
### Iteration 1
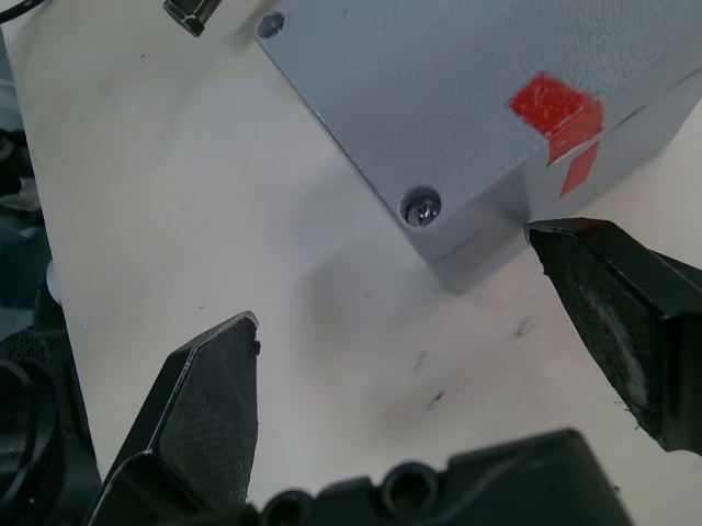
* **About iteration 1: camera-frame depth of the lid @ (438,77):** 0.08 meters

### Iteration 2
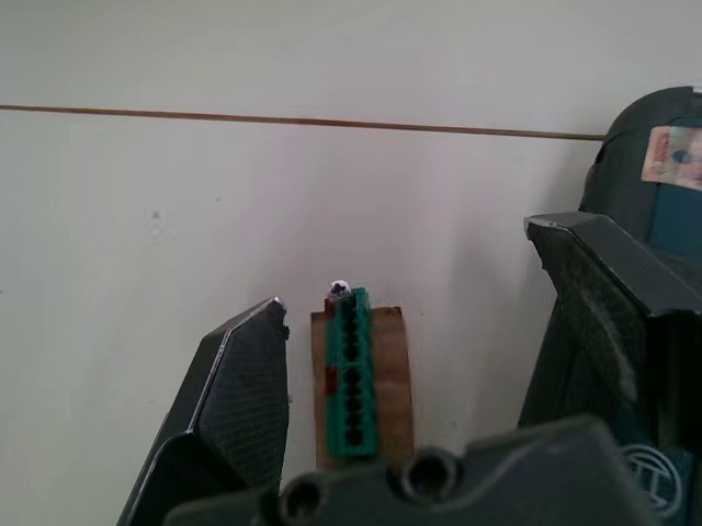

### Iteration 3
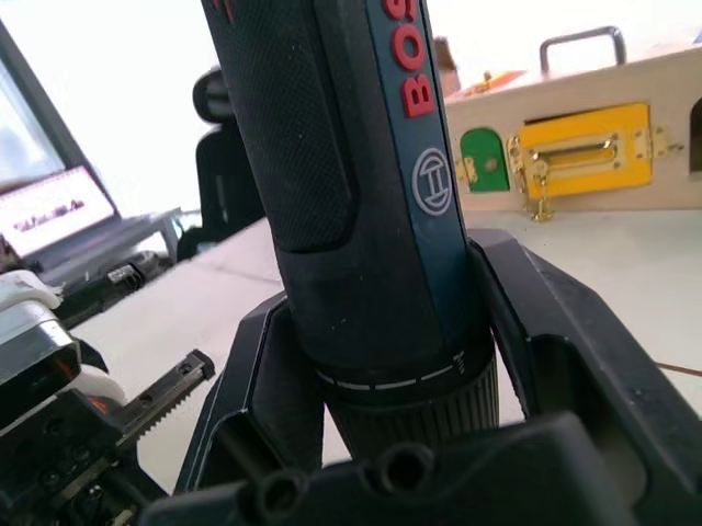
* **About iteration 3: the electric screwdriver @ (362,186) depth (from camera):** 0.06 meters
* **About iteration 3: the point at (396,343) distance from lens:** 0.07 meters
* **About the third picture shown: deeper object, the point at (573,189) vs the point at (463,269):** the point at (573,189)
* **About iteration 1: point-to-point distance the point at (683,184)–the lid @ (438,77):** 0.08 meters
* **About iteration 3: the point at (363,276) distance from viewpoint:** 0.07 meters
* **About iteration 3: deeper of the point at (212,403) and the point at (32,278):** the point at (32,278)
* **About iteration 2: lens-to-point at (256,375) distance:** 0.08 meters
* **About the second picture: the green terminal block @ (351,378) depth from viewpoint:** 0.10 meters
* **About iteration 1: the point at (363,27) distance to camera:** 0.09 meters
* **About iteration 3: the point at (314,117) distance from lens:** 0.06 meters
